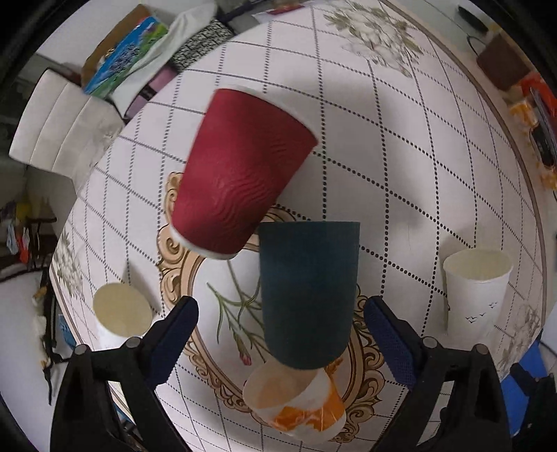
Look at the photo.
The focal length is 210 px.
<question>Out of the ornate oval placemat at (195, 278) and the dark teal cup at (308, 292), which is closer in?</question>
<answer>The dark teal cup</answer>
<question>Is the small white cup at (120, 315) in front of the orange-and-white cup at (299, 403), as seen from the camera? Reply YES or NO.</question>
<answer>NO</answer>
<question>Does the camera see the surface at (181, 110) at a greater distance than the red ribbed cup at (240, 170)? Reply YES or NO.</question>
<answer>YES</answer>
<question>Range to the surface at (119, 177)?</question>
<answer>About 223 millimeters</answer>
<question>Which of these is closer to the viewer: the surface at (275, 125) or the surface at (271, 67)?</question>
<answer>The surface at (275, 125)</answer>
